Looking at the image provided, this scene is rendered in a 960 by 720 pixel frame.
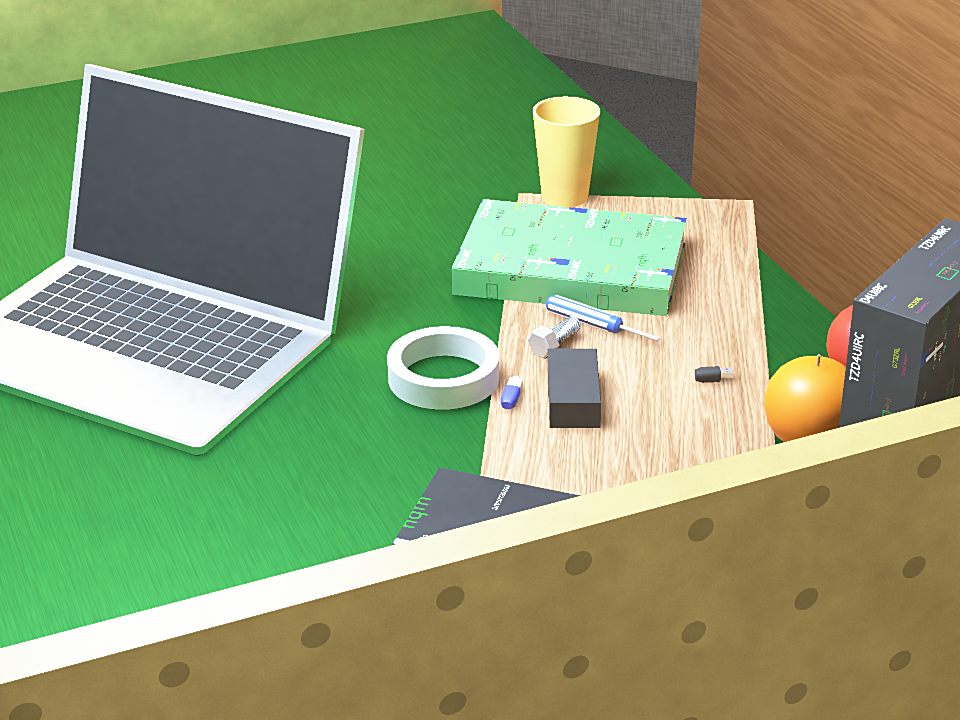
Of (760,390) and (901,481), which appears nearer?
(901,481)

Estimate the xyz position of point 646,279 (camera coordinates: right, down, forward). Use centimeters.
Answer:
(15.8, -7.6, 176.3)

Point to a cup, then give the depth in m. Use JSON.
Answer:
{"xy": [565, 148], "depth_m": 1.903}

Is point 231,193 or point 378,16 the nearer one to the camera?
point 231,193

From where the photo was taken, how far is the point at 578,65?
432.7 cm

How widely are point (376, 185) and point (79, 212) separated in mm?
331

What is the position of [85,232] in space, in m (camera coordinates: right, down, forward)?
(-0.389, -0.126, 1.836)

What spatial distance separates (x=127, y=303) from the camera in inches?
69.82

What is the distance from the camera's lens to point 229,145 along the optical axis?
1.744 m

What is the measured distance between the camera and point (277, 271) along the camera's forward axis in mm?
1741

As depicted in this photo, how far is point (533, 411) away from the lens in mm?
1631

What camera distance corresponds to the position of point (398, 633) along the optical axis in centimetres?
76.6

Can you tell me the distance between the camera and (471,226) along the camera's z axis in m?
1.854

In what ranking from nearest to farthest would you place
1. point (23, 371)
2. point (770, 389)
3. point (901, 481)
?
point (901, 481) < point (770, 389) < point (23, 371)

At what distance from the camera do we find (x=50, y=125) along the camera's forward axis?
2.132 m

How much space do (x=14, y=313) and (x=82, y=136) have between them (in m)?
0.192

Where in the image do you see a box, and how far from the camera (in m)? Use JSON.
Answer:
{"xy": [573, 388], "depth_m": 1.611}

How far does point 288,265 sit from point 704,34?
3.388ft

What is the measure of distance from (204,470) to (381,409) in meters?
0.170
